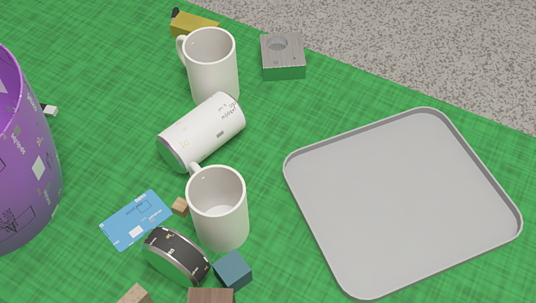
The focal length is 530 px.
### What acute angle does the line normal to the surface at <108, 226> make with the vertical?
about 0 deg

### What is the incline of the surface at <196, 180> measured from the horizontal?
about 90 deg

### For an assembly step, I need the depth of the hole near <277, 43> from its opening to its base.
about 0.7 inches

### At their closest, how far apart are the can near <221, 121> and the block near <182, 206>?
about 1.4 inches

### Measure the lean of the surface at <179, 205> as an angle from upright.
about 90 deg

